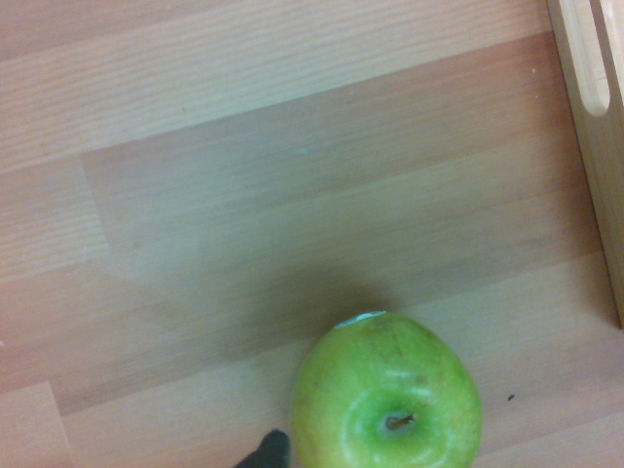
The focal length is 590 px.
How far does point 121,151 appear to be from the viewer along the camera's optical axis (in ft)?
0.796

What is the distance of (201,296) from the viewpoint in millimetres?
246

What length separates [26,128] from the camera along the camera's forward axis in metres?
0.240

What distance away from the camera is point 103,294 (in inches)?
9.56

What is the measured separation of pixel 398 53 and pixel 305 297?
0.111m

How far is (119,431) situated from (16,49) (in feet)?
0.525

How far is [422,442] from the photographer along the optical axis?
189 millimetres

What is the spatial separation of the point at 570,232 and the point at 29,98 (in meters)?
0.233

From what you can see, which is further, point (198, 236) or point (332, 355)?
point (198, 236)

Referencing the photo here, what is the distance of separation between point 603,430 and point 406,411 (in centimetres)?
12.6

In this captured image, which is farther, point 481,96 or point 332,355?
point 481,96

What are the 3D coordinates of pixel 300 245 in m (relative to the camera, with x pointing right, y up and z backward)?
(-0.005, -0.007, -0.250)

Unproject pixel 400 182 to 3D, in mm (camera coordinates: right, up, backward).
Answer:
(37, 19, -253)

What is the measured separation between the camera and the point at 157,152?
244mm

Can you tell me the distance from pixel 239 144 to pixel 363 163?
0.053m

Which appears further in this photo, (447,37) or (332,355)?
(447,37)

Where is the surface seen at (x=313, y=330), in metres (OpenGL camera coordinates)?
(0.000, -0.043, -0.251)

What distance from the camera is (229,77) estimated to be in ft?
0.808

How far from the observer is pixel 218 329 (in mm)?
247

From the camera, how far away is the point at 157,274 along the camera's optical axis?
0.245 meters

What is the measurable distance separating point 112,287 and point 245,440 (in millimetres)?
84
